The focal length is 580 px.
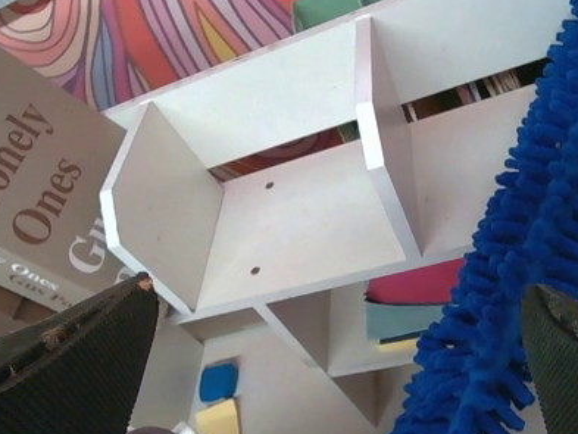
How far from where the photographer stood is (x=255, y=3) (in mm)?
733

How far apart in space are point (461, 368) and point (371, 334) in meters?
0.203

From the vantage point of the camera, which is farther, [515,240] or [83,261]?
[83,261]

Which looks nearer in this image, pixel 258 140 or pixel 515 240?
pixel 515 240

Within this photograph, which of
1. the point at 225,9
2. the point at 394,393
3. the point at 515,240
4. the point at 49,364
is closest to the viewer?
the point at 49,364

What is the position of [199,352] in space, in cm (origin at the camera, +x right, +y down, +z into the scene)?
(-11.6, 17.8, 77.6)

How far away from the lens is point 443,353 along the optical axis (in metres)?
0.318

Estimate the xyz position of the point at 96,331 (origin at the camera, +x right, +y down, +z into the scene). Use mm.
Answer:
(-37, 23, 117)

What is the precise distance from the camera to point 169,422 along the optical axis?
2.272 feet

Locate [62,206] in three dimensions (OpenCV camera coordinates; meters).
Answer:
(-0.162, -0.007, 0.435)

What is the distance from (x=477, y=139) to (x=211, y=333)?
0.476m

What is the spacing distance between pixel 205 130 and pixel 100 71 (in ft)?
1.168

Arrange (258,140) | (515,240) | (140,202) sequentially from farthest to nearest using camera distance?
1. (258,140)
2. (140,202)
3. (515,240)

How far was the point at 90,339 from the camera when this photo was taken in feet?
0.375

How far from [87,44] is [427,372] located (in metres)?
0.630

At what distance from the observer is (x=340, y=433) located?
61.0 cm

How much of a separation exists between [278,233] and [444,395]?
211 mm

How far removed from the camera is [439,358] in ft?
1.046

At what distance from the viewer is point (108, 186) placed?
1.382 feet

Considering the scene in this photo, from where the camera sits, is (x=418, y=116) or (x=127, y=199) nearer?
(x=127, y=199)

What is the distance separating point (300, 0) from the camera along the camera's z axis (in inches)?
28.07

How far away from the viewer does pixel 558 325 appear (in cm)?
12.0

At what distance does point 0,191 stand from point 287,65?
0.219 meters
